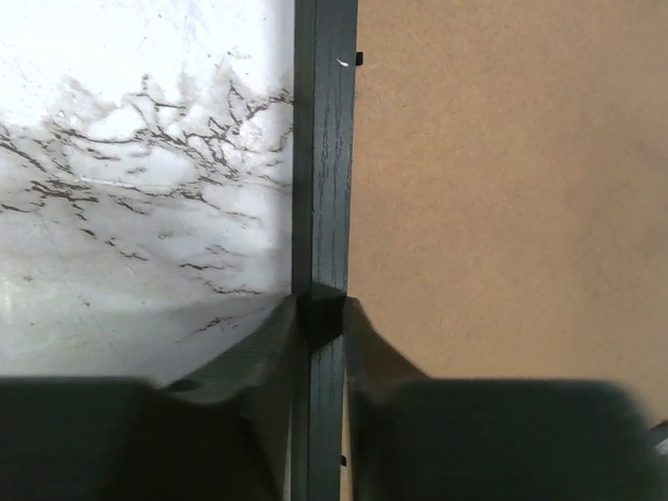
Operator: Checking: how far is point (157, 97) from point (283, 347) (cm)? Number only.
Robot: 8
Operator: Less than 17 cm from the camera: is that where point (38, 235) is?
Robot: Yes
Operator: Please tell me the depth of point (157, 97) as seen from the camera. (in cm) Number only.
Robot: 12
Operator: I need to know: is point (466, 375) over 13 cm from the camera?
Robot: Yes
